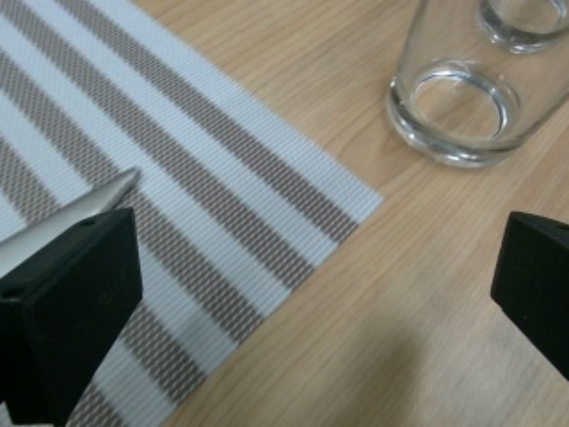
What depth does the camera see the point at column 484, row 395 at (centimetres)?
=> Approximately 11.1 cm
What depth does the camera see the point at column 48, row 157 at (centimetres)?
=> Approximately 13.9 cm
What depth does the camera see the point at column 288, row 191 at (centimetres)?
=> Approximately 13.9 cm
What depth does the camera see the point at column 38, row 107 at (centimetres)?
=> Approximately 15.0 cm
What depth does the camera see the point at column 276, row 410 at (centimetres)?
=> Approximately 10.6 cm
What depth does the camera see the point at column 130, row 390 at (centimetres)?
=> Approximately 10.4 cm
